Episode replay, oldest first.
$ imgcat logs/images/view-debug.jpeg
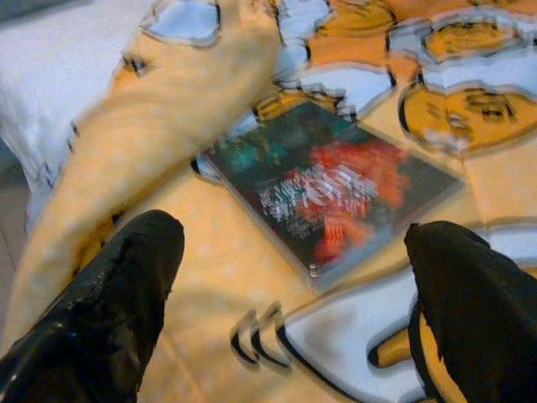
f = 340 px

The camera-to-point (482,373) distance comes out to 2.7 in.
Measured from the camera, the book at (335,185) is 11.1 in away.
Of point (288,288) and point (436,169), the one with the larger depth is point (436,169).
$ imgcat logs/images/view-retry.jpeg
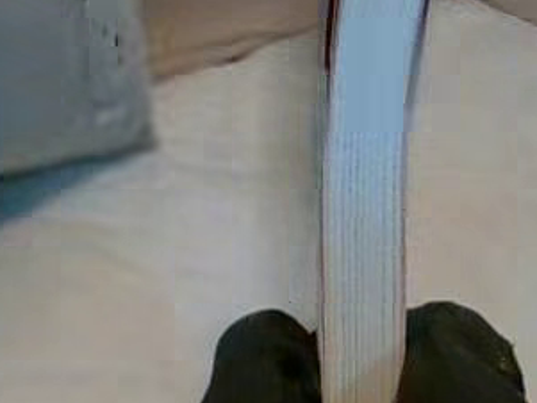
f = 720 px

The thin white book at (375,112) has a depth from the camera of 3.1 in.
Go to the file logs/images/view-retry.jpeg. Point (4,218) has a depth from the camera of 16.8 in.
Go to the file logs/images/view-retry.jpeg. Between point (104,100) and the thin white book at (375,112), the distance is 15.5 in.
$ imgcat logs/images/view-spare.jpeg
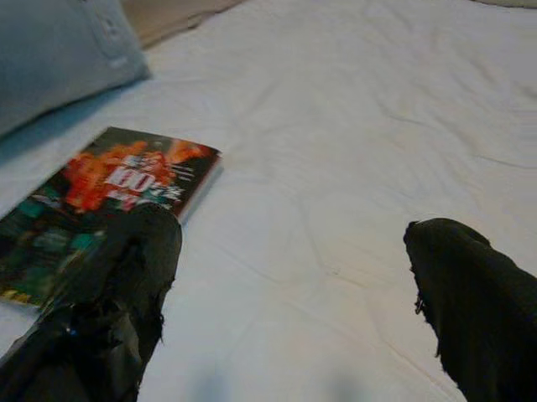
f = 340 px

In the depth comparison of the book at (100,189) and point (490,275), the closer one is point (490,275).
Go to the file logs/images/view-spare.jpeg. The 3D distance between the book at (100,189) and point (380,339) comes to 10.9 in.
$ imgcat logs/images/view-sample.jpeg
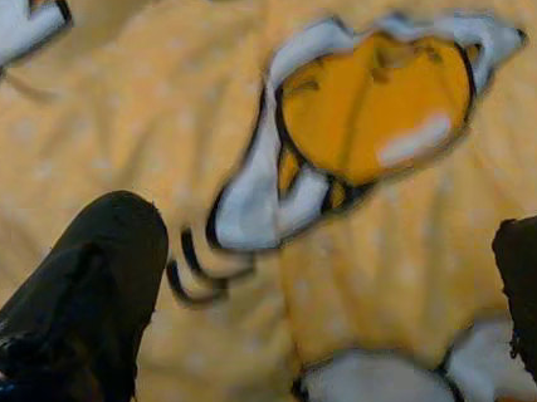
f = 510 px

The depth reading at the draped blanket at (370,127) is 11.8 in.
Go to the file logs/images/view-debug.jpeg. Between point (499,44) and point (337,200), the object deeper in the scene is point (499,44).
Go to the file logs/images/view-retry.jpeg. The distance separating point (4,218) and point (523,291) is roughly 13.1 in.
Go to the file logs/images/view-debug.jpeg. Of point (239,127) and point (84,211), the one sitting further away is point (239,127).
